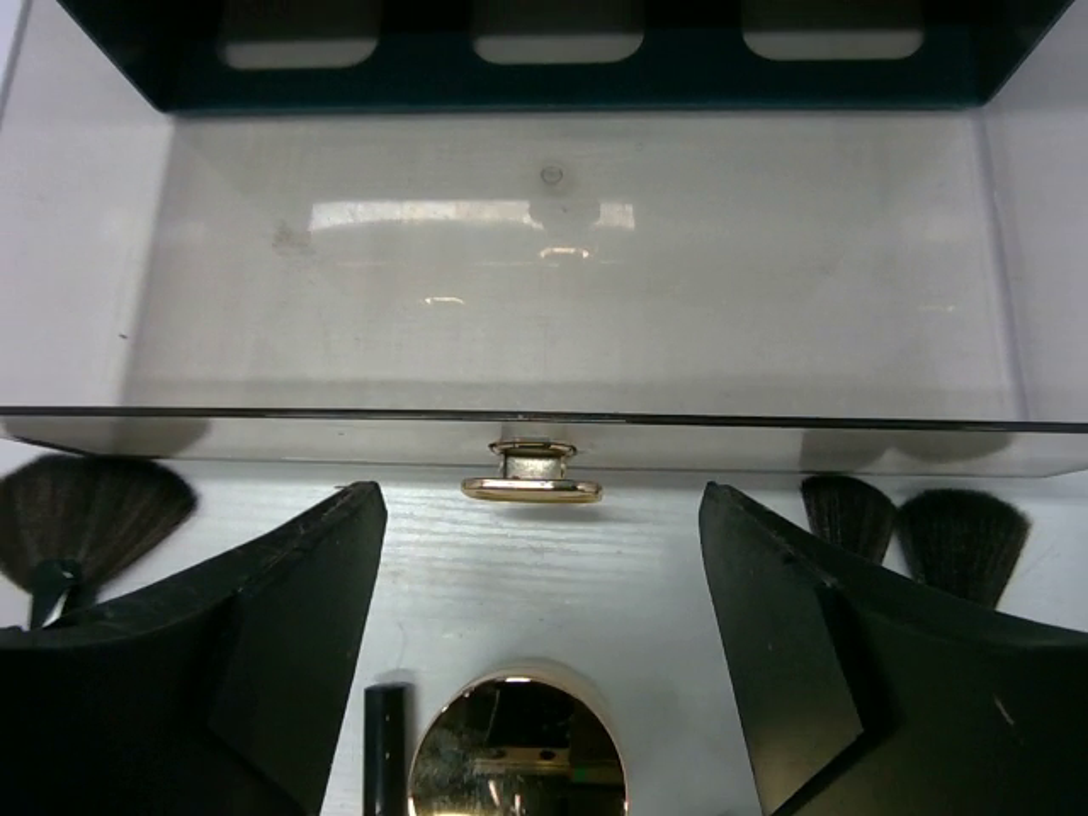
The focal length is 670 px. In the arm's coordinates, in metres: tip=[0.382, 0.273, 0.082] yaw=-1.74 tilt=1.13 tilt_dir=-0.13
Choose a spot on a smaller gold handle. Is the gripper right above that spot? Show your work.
Smaller gold handle: pixel (534, 463)
Going straight down, the gripper lands at: (558, 530)
Gap right in the image ≈ -0.004 m
Gap up in the image ≈ 0.014 m
Image right, in the arm's axes = (cos(yaw), sin(yaw)) = (cos(-1.74), sin(-1.74)) = (-0.168, -0.986)
Image up, in the arm's axes = (-sin(yaw), cos(yaw)) = (0.986, -0.168)
Move = gap right * image right + gap up * image up = -0.004 * (-0.168, -0.986) + 0.014 * (0.986, -0.168) = (0.014, 0.002) m
Target = tip + move = (0.382, 0.273) + (0.014, 0.002) = (0.396, 0.275) m
Length of the move = sqrt(0.014^2 + 0.002^2) = 0.014 m
Lined up (within 0.02 m)? 0.014 < 0.02, so yes
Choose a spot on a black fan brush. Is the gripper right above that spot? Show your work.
Black fan brush: pixel (961, 536)
Going straight down, the gripper lands at: (558, 530)
Gap right in the image ≈ 0.127 m
Gap up in the image ≈ -0.004 m
Image right, in the arm's axes = (cos(yaw), sin(yaw)) = (cos(-1.74), sin(-1.74)) = (-0.168, -0.986)
Image up, in the arm's axes = (-sin(yaw), cos(yaw)) = (0.986, -0.168)
Move = gap right * image right + gap up * image up = 0.127 * (-0.168, -0.986) + (-0.004) * (0.986, -0.168) = (-0.025, -0.125) m
Target = tip + move = (0.382, 0.273) + (-0.025, -0.125) = (0.357, 0.148) m
Length of the move = sqrt((-0.025)^2 + (-0.125)^2) = 0.127 m
Lined up (within 0.02 m)? 0.127 >= 0.02, so no
